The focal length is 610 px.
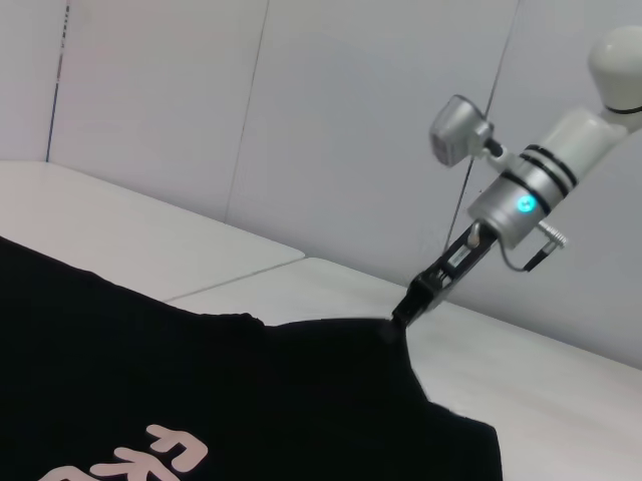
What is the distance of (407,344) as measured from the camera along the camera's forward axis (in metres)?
0.676

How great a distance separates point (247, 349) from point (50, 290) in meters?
0.201

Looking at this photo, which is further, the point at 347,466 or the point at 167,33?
the point at 167,33

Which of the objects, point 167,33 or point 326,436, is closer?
point 326,436

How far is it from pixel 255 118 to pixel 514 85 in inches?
15.68

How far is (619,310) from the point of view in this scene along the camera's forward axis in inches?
32.34

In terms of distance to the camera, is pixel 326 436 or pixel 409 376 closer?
pixel 326 436

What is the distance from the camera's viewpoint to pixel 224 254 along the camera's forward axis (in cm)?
85.3

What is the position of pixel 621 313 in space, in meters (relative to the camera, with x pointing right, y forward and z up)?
(0.409, 0.821, -0.092)

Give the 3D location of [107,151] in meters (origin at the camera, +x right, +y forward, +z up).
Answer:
(-0.370, 1.103, 0.166)

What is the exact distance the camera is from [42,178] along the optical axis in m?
1.019

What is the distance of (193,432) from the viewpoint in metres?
0.416

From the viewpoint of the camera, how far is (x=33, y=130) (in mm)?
1100

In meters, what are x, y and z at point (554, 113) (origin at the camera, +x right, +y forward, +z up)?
(0.321, 0.825, 0.175)

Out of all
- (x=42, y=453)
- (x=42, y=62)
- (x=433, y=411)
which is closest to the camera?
(x=42, y=453)

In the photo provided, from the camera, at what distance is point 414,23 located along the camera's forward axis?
878 millimetres

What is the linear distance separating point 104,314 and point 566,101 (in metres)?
0.637

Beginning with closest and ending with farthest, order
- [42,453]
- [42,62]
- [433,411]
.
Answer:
[42,453]
[433,411]
[42,62]

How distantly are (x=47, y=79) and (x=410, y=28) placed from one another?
0.643m

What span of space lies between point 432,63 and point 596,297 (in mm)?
393

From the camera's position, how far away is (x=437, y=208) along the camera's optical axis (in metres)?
0.897

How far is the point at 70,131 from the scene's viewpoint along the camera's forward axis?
111.9 cm
